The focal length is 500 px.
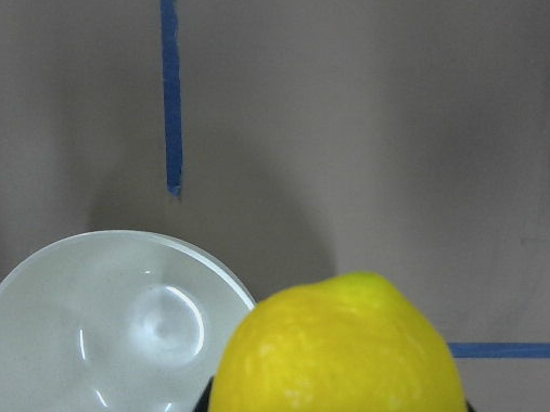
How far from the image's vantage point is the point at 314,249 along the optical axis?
0.303m

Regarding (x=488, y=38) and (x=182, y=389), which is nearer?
(x=488, y=38)

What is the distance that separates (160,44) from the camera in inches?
11.51

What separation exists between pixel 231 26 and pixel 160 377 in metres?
0.221

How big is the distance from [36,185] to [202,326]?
0.132 m

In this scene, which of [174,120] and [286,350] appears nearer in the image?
[286,350]

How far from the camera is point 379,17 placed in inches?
11.16

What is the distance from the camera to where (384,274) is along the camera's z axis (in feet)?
0.994

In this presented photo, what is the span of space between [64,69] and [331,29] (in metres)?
0.157

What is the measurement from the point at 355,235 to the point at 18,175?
20.6cm

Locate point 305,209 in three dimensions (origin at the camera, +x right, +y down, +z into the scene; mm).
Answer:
(18, 2, 300)

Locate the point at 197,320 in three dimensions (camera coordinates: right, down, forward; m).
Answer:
(-0.048, 0.071, 0.314)

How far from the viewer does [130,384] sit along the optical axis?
0.320m

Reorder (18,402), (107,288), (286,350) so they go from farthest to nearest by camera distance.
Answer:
(107,288) > (18,402) > (286,350)

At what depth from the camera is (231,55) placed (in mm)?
291

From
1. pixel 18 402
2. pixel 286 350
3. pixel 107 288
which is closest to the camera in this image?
pixel 286 350

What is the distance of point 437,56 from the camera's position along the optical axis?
0.284 meters

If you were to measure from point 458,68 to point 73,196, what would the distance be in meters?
0.240

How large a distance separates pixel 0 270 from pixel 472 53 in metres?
0.313

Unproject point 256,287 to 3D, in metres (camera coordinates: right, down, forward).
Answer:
(-0.011, 0.051, 0.309)

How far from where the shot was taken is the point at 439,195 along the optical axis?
0.295m

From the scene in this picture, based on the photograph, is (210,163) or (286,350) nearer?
(286,350)

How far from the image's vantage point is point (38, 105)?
0.301m
